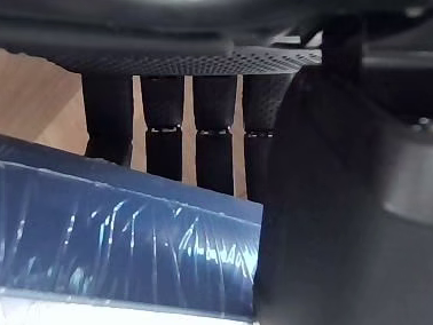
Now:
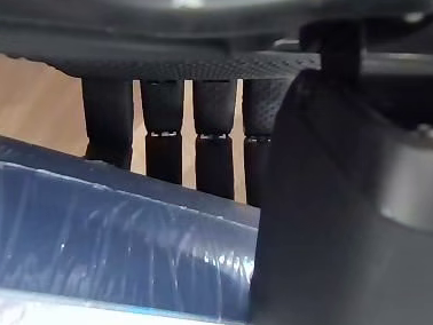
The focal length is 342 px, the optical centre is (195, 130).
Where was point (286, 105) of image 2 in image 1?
on the gripper
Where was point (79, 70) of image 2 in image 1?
on the gripper
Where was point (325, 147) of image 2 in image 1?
on the gripper
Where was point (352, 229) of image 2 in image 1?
on the gripper
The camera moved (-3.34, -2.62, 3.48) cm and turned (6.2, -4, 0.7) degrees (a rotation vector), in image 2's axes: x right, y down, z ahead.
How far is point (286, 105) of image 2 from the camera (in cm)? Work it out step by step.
Same point in image 1: it moves with the camera, so can't triangulate
Depth ≈ 6.1 cm
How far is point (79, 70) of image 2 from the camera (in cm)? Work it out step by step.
Same point in image 1: it moves with the camera, so can't triangulate
Depth ≈ 9.7 cm
